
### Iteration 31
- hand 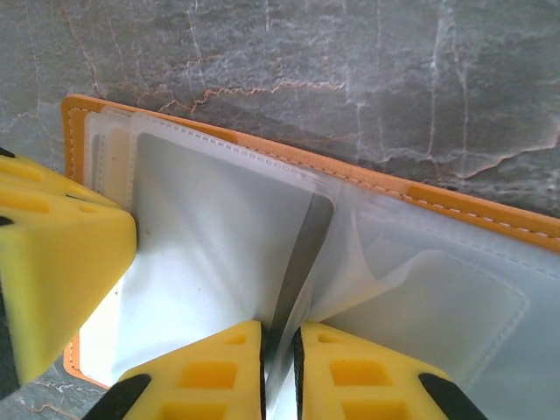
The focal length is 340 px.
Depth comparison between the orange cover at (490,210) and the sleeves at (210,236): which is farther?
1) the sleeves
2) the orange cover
1
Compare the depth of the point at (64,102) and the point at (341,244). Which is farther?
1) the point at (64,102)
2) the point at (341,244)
1
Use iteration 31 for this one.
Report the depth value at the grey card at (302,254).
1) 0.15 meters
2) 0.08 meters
2
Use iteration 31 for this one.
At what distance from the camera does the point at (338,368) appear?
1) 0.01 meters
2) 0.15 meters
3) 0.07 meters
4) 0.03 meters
3

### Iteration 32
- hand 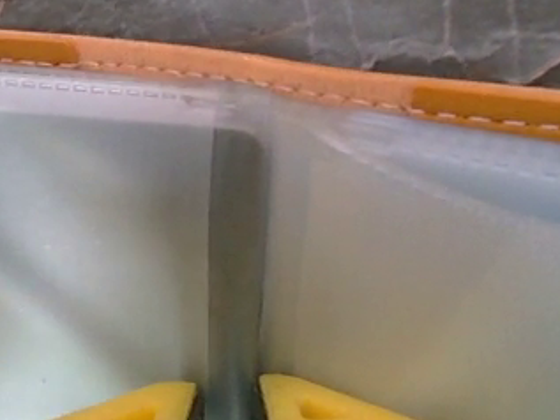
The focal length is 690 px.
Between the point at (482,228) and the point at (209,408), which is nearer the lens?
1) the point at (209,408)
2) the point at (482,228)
2

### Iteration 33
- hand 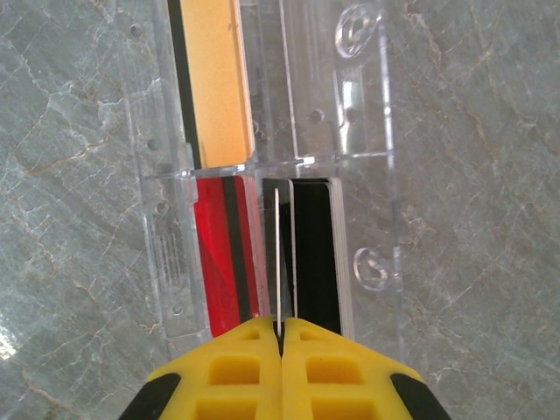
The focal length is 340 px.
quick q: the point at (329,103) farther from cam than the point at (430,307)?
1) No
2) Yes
1

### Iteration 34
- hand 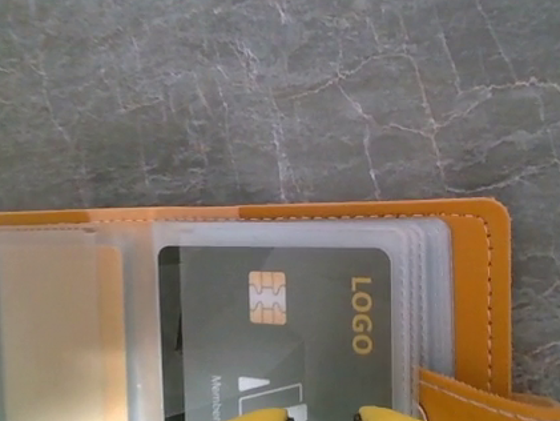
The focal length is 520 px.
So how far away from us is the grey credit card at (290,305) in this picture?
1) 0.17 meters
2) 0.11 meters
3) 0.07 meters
2
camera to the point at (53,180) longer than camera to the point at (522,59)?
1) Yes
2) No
1
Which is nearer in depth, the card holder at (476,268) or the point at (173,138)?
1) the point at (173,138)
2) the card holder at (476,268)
2

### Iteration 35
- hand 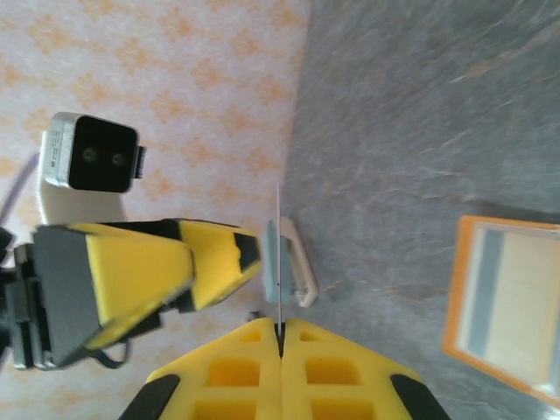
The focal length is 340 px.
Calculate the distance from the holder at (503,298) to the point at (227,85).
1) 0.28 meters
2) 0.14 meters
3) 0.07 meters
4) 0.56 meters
4
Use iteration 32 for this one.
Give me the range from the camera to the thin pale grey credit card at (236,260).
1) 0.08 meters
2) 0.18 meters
1

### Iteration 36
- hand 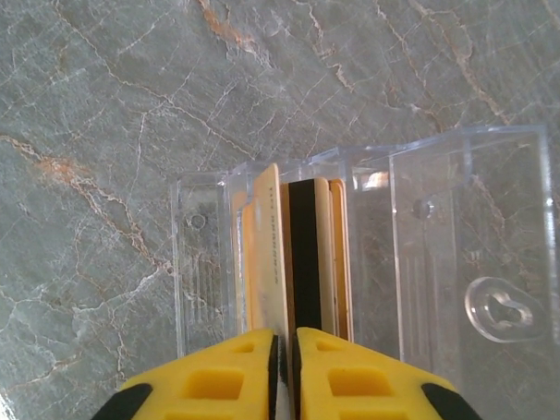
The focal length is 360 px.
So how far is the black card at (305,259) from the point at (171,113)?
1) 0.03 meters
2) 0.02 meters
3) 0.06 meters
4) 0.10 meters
4
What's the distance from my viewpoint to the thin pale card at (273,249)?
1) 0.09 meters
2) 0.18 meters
1
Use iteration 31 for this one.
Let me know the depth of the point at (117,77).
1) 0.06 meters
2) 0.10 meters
2
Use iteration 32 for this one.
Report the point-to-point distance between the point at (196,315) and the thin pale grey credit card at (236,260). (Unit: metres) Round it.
0.01 meters
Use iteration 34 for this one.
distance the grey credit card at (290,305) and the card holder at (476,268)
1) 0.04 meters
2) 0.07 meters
1
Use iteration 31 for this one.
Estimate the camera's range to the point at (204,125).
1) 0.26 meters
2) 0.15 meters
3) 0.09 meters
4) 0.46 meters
3
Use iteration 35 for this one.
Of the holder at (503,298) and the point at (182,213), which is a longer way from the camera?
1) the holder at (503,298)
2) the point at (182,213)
2
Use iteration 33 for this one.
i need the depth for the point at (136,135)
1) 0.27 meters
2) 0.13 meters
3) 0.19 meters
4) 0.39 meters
3
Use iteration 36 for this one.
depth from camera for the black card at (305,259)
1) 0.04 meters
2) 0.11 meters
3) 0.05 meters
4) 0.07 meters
2
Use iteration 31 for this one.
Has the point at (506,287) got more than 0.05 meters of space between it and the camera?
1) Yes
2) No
1
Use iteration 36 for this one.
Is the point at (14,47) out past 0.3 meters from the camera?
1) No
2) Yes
1
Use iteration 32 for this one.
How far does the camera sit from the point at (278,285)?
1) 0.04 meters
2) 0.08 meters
2
